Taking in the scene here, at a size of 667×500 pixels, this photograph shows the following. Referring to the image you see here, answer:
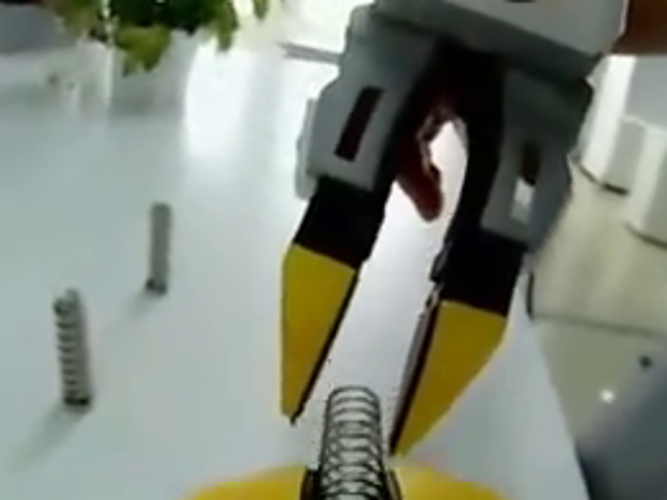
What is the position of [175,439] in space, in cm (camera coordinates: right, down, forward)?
(-7.0, 8.4, 22.3)

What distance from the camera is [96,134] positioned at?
63.2cm

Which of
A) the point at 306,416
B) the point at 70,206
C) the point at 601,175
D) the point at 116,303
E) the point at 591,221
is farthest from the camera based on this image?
the point at 601,175

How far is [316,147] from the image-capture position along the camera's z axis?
157 mm

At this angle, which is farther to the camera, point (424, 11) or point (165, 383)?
point (165, 383)

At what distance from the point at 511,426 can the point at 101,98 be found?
778mm

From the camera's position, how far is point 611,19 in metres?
0.131

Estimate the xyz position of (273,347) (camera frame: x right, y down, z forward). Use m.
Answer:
(-0.034, 0.055, 0.302)

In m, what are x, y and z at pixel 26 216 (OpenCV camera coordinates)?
(-0.249, -0.024, 0.390)

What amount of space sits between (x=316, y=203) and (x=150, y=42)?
72.1cm

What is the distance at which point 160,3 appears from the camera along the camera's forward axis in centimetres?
74.3

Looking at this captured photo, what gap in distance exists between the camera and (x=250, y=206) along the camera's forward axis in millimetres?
492

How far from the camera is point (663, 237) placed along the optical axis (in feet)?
10.893

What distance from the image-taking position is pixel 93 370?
25.1 centimetres

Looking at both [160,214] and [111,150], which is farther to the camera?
[111,150]

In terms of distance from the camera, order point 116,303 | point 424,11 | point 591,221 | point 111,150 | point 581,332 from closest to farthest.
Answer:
point 424,11 < point 116,303 < point 111,150 < point 581,332 < point 591,221

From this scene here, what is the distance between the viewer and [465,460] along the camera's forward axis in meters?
0.239

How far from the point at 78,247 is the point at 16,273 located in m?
0.056

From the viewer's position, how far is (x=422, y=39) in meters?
0.165

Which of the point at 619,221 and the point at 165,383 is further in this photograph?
the point at 619,221

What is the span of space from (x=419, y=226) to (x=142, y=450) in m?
0.367

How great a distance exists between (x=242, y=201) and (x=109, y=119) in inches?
13.30

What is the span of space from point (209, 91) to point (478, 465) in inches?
37.54
